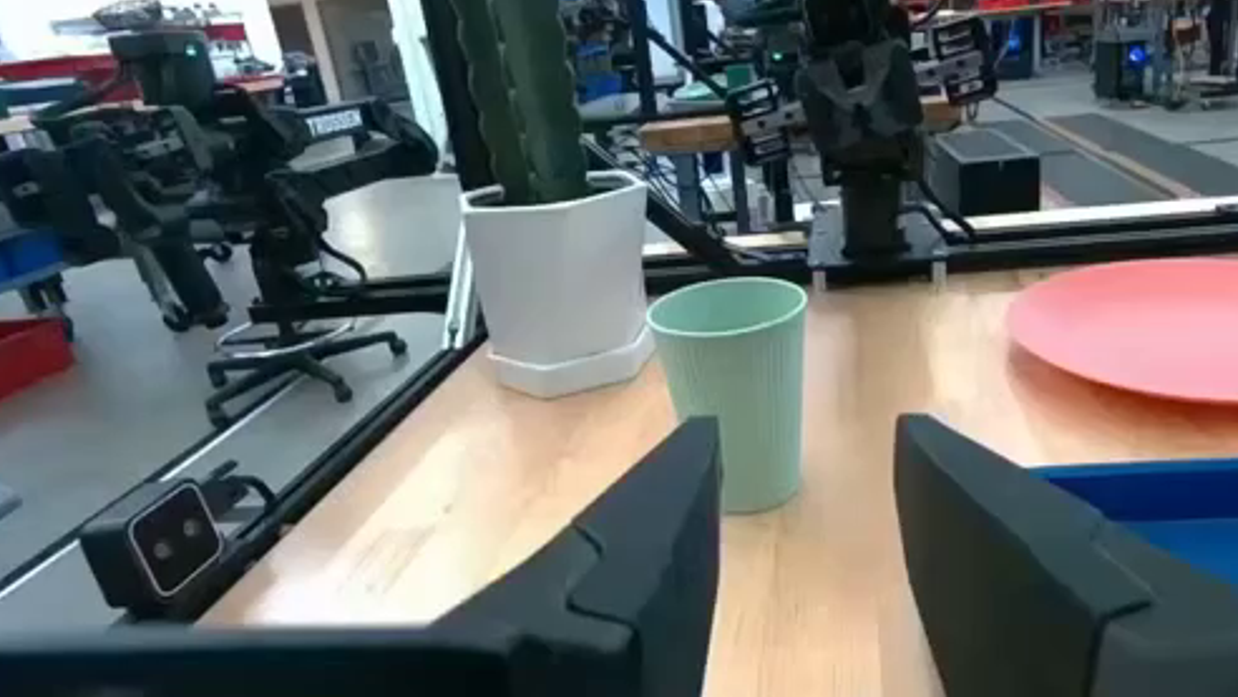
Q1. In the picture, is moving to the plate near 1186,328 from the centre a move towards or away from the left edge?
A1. away from

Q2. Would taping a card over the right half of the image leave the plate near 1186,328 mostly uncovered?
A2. no

